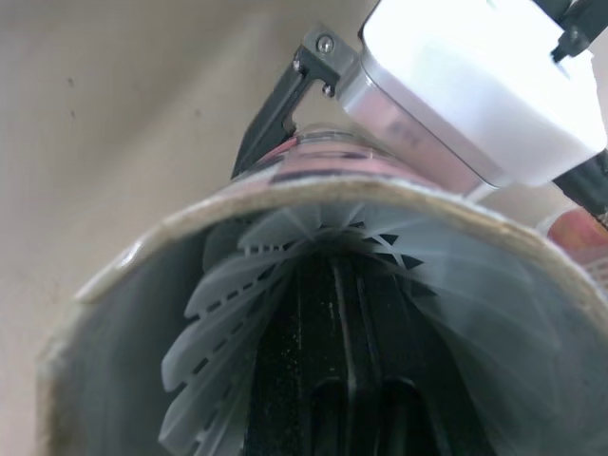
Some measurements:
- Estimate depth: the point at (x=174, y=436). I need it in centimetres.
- 5.7 cm
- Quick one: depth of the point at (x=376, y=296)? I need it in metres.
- 0.068 m
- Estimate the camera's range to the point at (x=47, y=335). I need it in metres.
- 0.158 m
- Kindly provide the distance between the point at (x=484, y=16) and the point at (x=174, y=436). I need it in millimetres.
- 86 mm
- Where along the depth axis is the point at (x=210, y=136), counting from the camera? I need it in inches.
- 7.2 in
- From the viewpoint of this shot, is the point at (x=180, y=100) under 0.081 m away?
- no
